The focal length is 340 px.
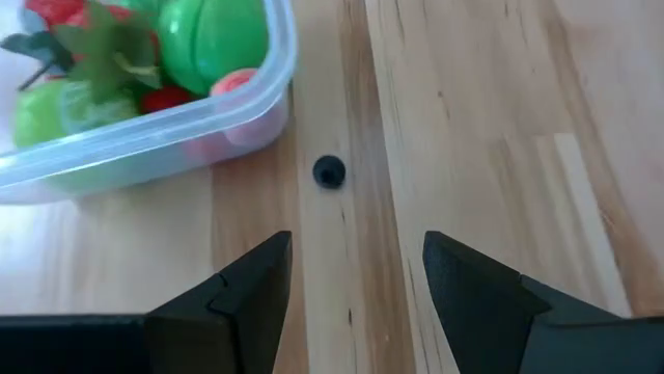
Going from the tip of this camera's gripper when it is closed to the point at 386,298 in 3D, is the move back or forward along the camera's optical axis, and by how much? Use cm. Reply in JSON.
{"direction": "forward", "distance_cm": 3.6}

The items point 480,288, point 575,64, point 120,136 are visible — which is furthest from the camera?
point 575,64

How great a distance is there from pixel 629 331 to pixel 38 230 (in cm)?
22.9

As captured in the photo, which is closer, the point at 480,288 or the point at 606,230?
the point at 480,288

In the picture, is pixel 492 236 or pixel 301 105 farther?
pixel 301 105

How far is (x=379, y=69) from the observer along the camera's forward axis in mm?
176

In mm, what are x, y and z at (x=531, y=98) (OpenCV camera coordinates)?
(97, -45, 164)

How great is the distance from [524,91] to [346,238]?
0.374ft

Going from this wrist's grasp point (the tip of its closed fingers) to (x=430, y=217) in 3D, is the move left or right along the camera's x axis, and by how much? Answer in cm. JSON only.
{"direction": "right", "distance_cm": 3.4}

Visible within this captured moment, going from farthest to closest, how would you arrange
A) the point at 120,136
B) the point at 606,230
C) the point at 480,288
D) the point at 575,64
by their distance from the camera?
1. the point at 575,64
2. the point at 606,230
3. the point at 120,136
4. the point at 480,288

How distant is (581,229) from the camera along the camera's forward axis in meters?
0.146

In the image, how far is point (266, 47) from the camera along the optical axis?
0.475ft

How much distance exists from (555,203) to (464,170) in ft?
0.138

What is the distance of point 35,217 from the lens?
0.173m

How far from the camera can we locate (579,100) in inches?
6.35

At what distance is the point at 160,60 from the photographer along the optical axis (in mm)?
144

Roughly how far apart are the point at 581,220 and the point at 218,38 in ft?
0.570

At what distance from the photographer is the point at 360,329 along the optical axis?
0.471 ft

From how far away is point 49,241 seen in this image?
0.169 metres

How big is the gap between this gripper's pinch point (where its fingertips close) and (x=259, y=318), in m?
0.047

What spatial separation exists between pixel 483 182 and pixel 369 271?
0.221 ft

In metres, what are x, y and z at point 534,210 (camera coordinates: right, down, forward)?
(0.090, 0.009, 0.150)

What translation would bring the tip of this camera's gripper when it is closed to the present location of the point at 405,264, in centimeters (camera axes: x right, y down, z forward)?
(2.1, 1.4, 3.9)

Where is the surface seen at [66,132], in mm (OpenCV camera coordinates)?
(-110, -24, 136)

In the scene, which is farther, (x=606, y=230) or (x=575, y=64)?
(x=575, y=64)

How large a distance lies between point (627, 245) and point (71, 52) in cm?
24.3

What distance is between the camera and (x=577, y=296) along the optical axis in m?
0.139
